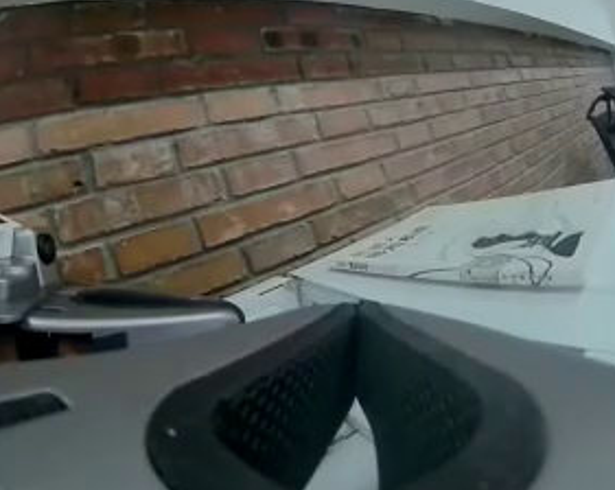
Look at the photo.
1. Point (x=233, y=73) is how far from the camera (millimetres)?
It's about 491 mm away.
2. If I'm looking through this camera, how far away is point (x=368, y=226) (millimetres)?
It's roughly 616 mm from the lens.
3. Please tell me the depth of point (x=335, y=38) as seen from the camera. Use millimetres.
572 mm.
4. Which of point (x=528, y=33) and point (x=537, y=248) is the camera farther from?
It's point (x=528, y=33).
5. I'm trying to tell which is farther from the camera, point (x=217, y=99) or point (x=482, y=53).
I think point (x=482, y=53).
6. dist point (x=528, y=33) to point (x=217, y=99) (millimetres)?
Estimated: 1340 mm.
